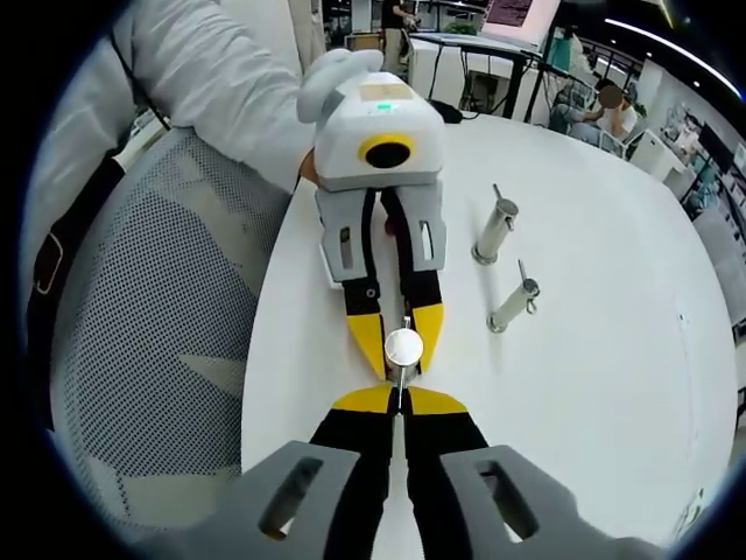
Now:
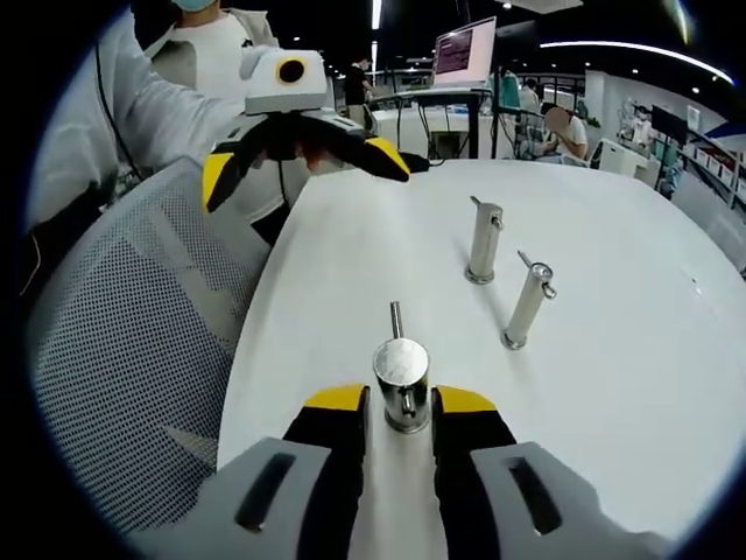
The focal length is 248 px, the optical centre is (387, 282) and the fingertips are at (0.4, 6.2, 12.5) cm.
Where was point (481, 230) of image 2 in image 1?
[495, 220]
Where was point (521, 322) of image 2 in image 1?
[506, 315]
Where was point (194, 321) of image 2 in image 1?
[212, 252]
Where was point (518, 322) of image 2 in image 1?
[503, 314]
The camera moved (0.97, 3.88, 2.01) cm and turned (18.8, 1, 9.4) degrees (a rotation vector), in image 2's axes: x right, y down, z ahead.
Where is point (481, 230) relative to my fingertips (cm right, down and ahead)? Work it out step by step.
Same point in image 1: (495, 220)
Lens distortion: small
With the camera's turn undone = (495, 220) rotated by (-18.8, -1, -9.4) degrees = (481, 287)
Parallax in y = 287 - 230 = 57 px
Pixels from centre = 287 - 282 = 5 px
Depth = (focal length * move down - pixels from centre * move ahead) / parallax = (248 * 3.88 - 5 * 2.01) / 57 = (962.24 - 10.05) / 57 = 952.19 / 57 = 16.7 cm
Right of the camera ≈ 6.8 cm
Down from the camera ≈ -3.7 cm
From the fingertips = (right, down, depth) - fingertips = (6.8, -3.7, 16.7) - (0.4, 6.2, 12.5) = (6.4, -9.9, 4.2) cm
If I closed now, would that point be between the fingertips? no
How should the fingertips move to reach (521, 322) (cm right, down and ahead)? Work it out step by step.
Same point in image 1: (506, 315)
Lens distortion: large, but it has little effect on this depth
With the camera's turn undone = (506, 315) rotated by (-18.8, -1, -9.4) degrees = (522, 381)
Parallax in y = 381 - 322 = 59 px
Pixels from centre = 381 - 282 = 99 px
Depth = (focal length * move down - pixels from centre * move ahead) / parallax = (248 * 3.88 - 99 * 2.01) / 59 = (962.24 - 198.99) / 59 = 763.25 / 59 = 12.9 cm
Right of the camera ≈ 7.9 cm
Down from the camera ≈ 2.4 cm
From the fingertips = (right, down, depth) - fingertips = (7.9, 2.4, 12.9) - (0.4, 6.2, 12.5) = (7.5, -3.8, 0.4) cm
If I closed now, would that point be between the fingertips? no
